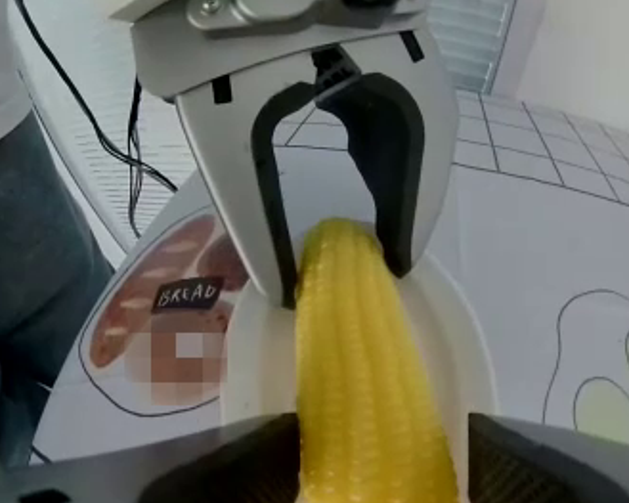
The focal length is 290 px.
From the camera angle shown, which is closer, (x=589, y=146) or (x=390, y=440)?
(x=390, y=440)

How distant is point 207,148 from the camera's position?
101 millimetres

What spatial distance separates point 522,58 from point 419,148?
13.76 inches

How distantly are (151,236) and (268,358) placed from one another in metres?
0.14

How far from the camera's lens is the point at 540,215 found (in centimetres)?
17.9

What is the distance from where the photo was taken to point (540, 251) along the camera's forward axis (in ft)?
0.52

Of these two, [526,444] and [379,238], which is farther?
[379,238]

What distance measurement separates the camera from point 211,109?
0.10m

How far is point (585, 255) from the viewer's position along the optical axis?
150 millimetres

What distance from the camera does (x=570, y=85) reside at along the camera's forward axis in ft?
0.90

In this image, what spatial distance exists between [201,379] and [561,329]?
0.20m

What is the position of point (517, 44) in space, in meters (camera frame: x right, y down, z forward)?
(0.244, -0.280, 0.276)

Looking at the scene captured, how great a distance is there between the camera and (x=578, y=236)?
16.2 cm

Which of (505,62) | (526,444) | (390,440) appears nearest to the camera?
(526,444)

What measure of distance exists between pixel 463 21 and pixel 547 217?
0.32 meters

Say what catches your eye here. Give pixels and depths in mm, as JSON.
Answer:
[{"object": "mat", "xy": [553, 224], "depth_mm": 172}]

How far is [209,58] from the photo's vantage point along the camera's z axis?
88 mm

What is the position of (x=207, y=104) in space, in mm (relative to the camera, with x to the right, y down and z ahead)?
(-38, -50, 95)
